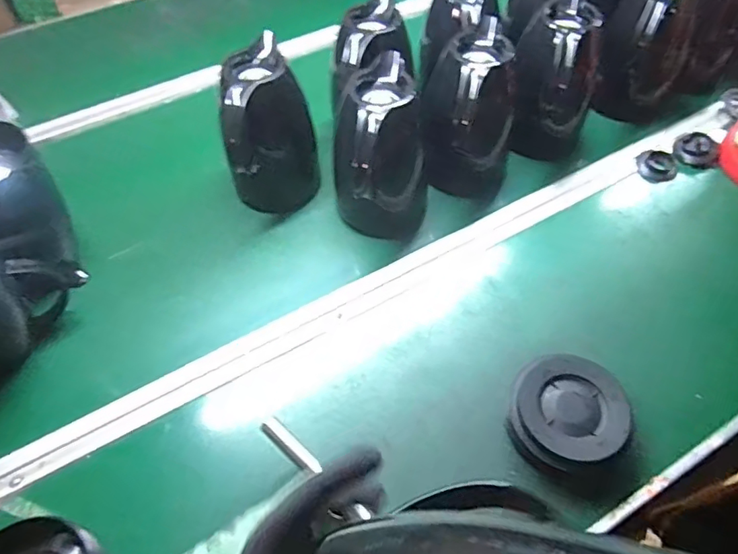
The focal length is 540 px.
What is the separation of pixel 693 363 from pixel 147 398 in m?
0.620

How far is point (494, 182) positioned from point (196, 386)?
1.564 ft

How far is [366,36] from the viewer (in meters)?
0.658

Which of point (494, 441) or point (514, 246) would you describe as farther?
point (514, 246)

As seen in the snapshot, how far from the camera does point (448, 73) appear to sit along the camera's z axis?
2.152 feet

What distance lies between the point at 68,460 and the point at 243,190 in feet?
1.343

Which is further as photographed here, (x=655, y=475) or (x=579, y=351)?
(x=579, y=351)

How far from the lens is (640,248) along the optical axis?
28.22 inches

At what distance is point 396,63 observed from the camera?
629mm

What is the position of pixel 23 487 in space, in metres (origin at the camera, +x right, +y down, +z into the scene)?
(-0.349, 0.211, 0.552)

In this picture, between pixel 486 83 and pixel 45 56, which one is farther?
pixel 45 56

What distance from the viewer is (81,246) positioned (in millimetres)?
711

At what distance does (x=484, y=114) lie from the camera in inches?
26.29

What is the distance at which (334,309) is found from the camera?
2.182 feet

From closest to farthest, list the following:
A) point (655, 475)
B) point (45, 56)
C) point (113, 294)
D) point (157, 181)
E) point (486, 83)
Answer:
point (655, 475) → point (486, 83) → point (113, 294) → point (157, 181) → point (45, 56)

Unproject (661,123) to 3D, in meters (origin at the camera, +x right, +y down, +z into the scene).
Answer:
(0.454, -0.238, 0.826)

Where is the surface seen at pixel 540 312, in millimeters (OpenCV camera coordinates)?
(211, 43, 659)

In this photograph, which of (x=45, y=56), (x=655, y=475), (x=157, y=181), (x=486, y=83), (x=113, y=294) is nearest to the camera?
(x=655, y=475)

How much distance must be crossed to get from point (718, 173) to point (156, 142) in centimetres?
85.3

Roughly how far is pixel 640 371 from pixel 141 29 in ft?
3.281

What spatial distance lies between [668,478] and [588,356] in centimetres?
14.7

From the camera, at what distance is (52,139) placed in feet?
2.670

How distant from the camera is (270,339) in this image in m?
0.646
